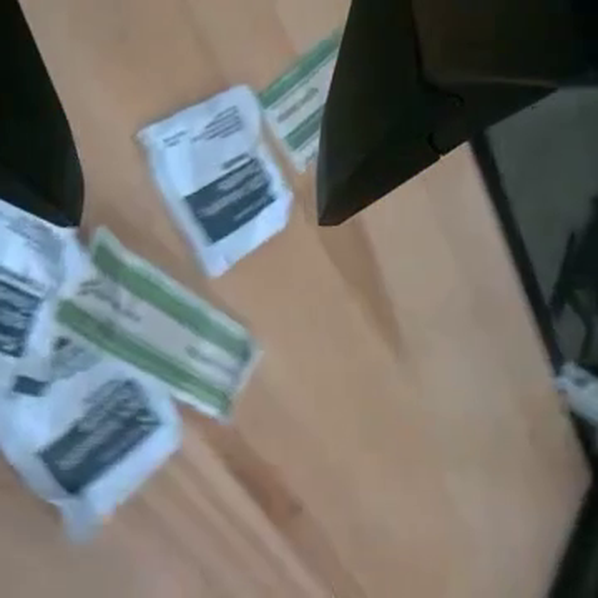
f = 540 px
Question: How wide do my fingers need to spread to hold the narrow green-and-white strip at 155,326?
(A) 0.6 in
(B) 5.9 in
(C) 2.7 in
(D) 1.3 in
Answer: (D) 1.3 in

